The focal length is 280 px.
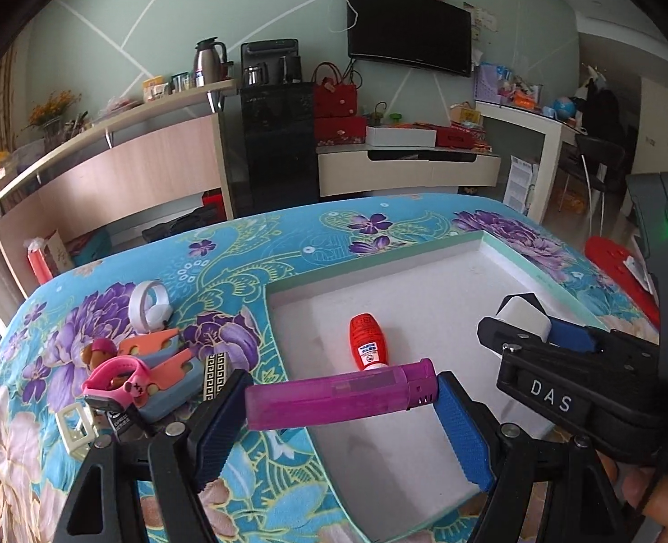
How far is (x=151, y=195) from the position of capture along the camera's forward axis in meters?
1.214

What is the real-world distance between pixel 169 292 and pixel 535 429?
0.400m

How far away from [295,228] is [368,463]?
0.323 meters

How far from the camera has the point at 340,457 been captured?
0.150 m

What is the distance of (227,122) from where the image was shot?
1.237 metres

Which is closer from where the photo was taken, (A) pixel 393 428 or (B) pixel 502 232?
(A) pixel 393 428

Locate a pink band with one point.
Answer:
(112,372)

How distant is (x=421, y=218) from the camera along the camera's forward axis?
422mm

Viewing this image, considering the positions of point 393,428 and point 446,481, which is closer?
point 446,481

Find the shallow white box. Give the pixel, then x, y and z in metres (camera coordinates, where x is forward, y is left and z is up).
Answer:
[440, 303], at (0.266, -0.109, -0.031)

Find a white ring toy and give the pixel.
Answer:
(149, 311)

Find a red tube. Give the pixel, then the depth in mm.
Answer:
(368, 342), 205 mm

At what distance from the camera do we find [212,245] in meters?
0.372

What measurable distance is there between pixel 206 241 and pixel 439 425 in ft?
1.242

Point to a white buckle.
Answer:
[75, 426]

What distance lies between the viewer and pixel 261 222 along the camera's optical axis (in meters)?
0.419

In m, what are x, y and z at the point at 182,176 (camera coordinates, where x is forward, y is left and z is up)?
(1.230, 0.782, 0.510)

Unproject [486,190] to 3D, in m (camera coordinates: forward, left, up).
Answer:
(1.830, -1.154, 0.645)

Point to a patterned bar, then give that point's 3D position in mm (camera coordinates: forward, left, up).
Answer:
[216, 372], at (197, 95, -79)

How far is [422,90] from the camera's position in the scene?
1554 mm

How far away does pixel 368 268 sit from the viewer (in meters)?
0.294

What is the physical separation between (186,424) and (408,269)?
0.285 meters

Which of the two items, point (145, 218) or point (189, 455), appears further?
point (145, 218)
